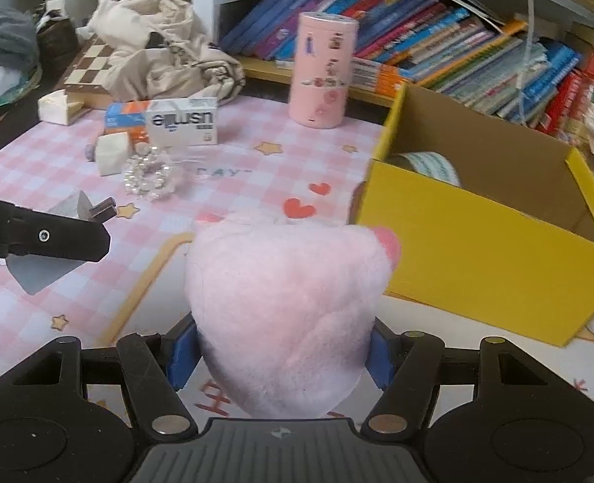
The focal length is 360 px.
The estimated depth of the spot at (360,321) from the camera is 11 centimetres.
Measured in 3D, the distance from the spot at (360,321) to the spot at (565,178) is 41 centimetres.
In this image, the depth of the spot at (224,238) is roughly 12 centimetres.
